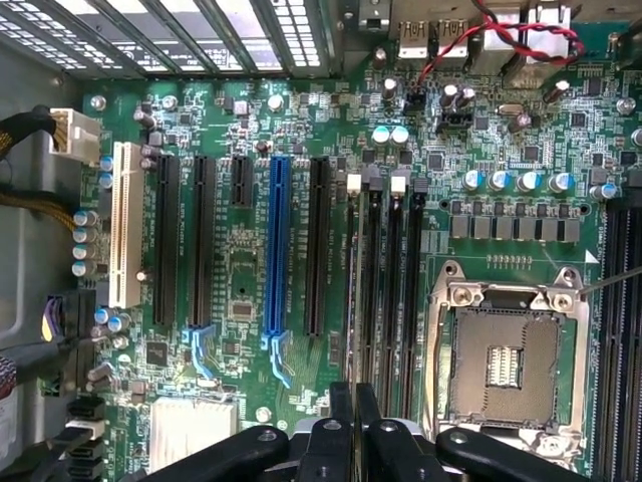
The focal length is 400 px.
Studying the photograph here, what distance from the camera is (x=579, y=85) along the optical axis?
190 mm

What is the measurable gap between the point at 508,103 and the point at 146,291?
0.212 meters

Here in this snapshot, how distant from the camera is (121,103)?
21.7 cm

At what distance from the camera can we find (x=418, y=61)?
18.7 centimetres

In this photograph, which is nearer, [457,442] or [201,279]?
[457,442]

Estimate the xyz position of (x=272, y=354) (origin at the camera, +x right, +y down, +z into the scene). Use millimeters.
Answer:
(-24, 54, 196)

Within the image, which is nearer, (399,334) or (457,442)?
(457,442)

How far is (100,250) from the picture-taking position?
0.218 meters

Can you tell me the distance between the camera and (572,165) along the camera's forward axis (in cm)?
19.1

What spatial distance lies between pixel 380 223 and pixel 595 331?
0.117m

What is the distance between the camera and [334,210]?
204 millimetres

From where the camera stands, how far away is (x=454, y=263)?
19.8cm

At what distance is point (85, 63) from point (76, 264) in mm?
104

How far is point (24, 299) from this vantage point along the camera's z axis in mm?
196

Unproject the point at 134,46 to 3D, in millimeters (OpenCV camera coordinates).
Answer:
(-85, -92, 180)

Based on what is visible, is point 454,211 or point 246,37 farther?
point 454,211

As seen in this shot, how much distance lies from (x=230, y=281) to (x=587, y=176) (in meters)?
0.187
